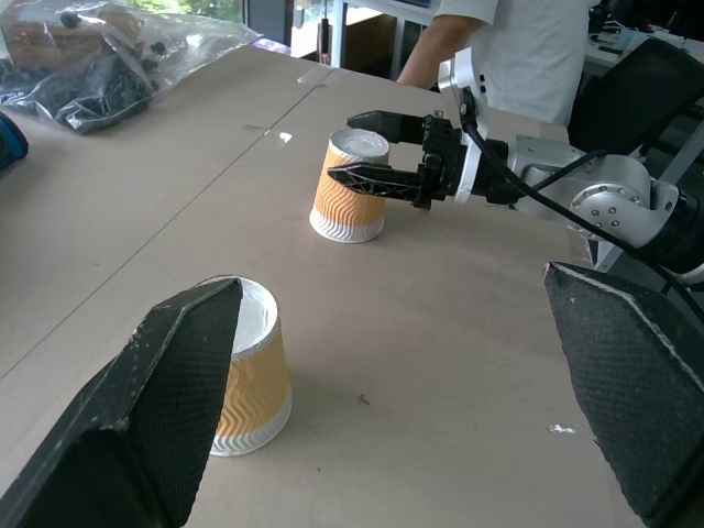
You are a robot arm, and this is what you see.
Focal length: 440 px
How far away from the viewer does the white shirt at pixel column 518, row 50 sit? 927 millimetres from the camera.
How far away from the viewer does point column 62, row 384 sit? 262 millimetres from the camera.
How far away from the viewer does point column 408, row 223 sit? 429 millimetres from the camera.
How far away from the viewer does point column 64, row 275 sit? 326 millimetres from the camera.
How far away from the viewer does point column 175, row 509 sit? 68 millimetres from the camera.
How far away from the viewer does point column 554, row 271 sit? 96 millimetres from the camera.
